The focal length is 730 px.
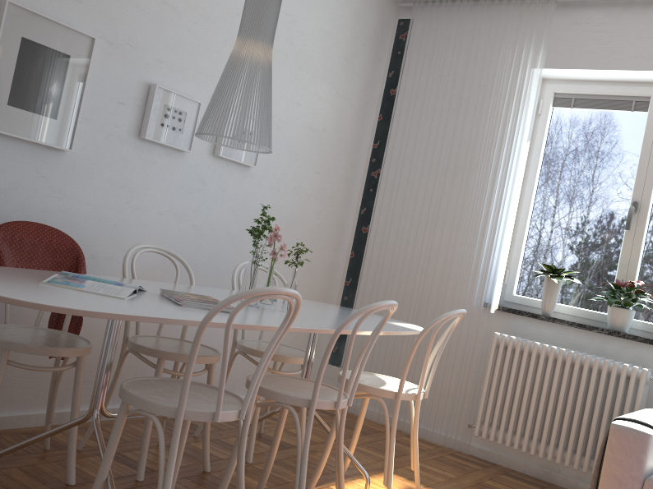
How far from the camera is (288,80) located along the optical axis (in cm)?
440

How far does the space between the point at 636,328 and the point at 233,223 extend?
2.43 metres

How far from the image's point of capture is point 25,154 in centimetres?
314

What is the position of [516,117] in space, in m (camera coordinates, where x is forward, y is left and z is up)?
(4.52, -1.19, 0.80)

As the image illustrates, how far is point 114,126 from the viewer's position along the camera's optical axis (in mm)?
3470

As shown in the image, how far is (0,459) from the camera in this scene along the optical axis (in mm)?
2891

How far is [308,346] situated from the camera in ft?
11.1

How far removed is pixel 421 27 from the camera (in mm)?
4994

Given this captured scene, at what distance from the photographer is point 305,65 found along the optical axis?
451 cm

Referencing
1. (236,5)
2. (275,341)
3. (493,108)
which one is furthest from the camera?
(493,108)

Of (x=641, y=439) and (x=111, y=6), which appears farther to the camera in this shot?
(x=111, y=6)

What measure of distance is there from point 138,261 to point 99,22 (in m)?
1.16

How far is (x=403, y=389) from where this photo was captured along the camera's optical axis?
123 inches

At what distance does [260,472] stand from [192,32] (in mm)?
2200

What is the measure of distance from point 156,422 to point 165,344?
1075mm

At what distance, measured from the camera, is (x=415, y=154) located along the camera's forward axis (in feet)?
16.0

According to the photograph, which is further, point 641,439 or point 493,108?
point 493,108

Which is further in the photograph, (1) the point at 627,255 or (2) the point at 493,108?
(2) the point at 493,108

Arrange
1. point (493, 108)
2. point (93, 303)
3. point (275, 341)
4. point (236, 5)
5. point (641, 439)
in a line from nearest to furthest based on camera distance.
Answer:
point (93, 303) < point (275, 341) < point (641, 439) < point (236, 5) < point (493, 108)

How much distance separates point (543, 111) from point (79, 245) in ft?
9.86

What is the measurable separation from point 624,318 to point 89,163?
9.78ft

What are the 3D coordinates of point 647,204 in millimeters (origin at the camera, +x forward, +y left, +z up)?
(4279, -1908, 239)

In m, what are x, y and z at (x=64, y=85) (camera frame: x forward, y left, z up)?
(3.18, 1.13, 0.69)
